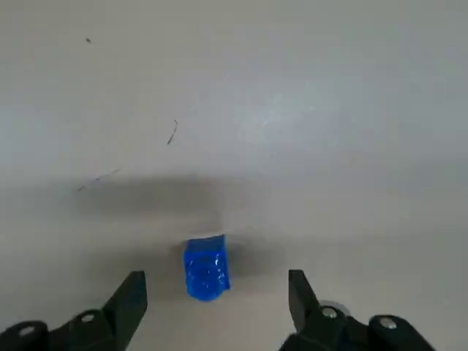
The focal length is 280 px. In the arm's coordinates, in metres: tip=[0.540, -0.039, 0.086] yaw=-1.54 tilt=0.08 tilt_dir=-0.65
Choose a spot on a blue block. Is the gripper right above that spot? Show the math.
Blue block: pixel (205, 268)
Going straight down, the gripper lands at: (220, 250)
Offset right in the image ≈ -0.010 m
Offset up in the image ≈ -0.009 m
Image right, in the arm's axes = (cos(yaw), sin(yaw)) = (cos(-1.54), sin(-1.54)) = (0.031, -1.000)
Image up, in the arm's axes = (-sin(yaw), cos(yaw)) = (1.000, 0.031)
Move = offset right · image right + offset up · image up = -0.010 · (0.031, -1.000) + (-0.009) · (1.000, 0.031) = (-0.009, 0.010) m
Goal = tip + move = (0.540, -0.039) + (-0.009, 0.010) = (0.531, -0.029) m
Length of the move = √((-0.009)² + 0.010²) = 0.013 m
Lined up (within 0.02 m)? 0.013 < 0.02, so yes
